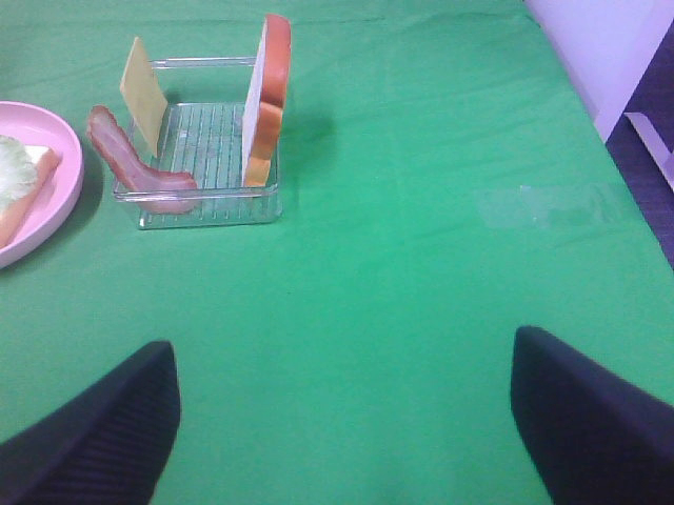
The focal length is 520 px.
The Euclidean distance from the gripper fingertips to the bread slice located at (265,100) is 12 inches.
